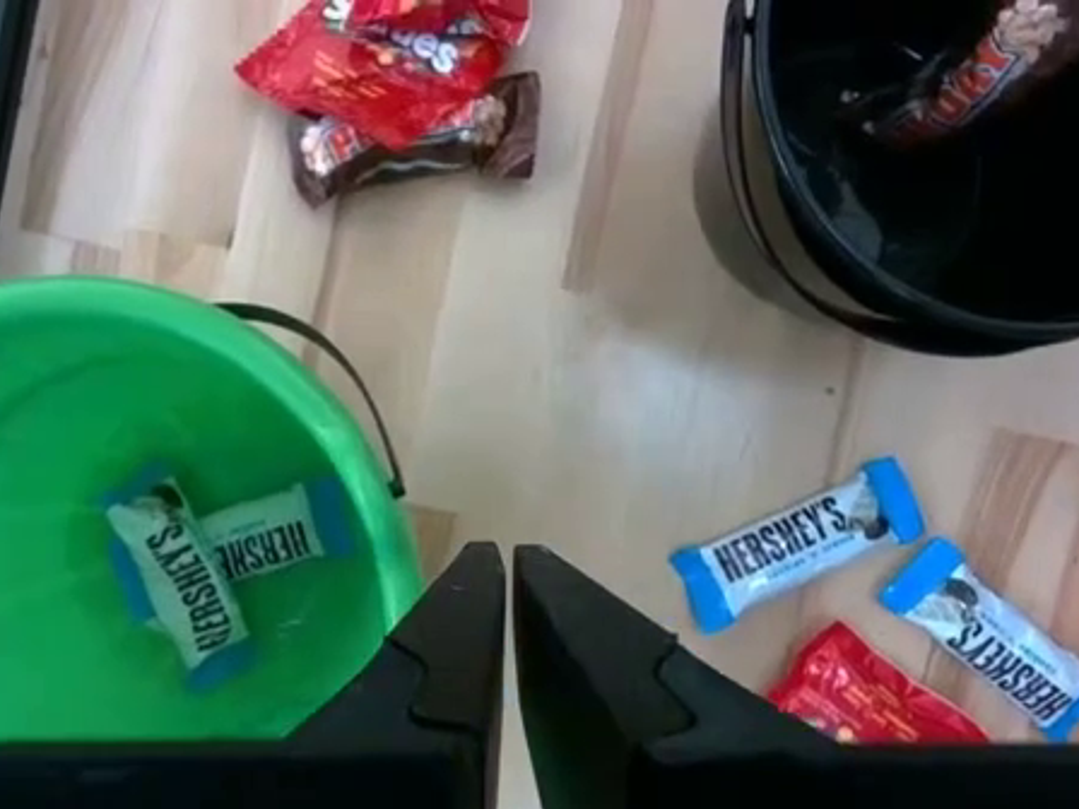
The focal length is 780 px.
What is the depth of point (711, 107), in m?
0.304
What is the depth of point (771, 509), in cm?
31.0
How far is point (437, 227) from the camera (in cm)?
30.9
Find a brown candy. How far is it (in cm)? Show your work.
Pixel: (482, 140)
Opposite edges: (292, 164), (539, 123)
Size in pixels = sqrt((539 - 292)**2 + (164 - 123)**2) = 250 px
Physical size ~ 9.5 cm
Depth = focal length * physical size / size in pixels = 780 * 9.5 / 250 = 29.6 cm
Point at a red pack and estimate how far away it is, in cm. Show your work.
Pixel: (386, 80)
Opposite edges: (261, 47), (469, 98)
Size in pixels = sqrt((469 - 261)**2 + (98 - 47)**2) = 214 px
Physical size ~ 8.5 cm
Depth = focal length * physical size / size in pixels = 780 * 8.5 / 214 = 31.0 cm
